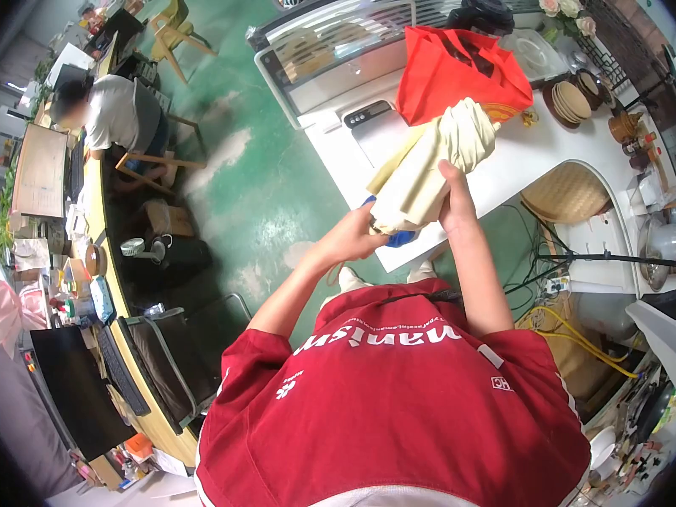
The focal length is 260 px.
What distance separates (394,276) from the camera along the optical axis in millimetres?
1277

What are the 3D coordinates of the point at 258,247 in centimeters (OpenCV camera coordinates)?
(-43.5, -2.8, 138.7)

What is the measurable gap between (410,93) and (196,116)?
161.9 centimetres

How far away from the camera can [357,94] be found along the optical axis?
2.073ft

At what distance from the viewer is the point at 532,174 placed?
0.54 m

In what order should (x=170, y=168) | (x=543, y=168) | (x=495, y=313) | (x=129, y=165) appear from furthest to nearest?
(x=170, y=168) > (x=129, y=165) > (x=543, y=168) > (x=495, y=313)

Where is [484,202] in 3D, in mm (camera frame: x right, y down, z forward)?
(372, -126, 575)

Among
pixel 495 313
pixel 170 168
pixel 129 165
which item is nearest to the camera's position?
pixel 495 313

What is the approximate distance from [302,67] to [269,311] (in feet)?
1.83

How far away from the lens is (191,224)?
4.669 feet

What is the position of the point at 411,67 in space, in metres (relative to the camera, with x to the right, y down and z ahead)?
(0.156, -0.397, 0.435)

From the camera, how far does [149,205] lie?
117.0 cm

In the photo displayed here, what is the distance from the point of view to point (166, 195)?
1333 millimetres

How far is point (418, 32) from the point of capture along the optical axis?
1.215ft

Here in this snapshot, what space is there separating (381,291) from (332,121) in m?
0.45

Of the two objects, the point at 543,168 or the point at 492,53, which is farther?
the point at 543,168

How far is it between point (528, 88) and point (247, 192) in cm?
137.1

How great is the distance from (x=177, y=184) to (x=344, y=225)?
5.015 feet

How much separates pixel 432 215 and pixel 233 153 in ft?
4.61

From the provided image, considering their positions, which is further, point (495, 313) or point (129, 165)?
point (129, 165)

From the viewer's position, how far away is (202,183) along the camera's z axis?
4.691ft

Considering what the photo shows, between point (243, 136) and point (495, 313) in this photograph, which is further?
point (243, 136)

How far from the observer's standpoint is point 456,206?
313 mm
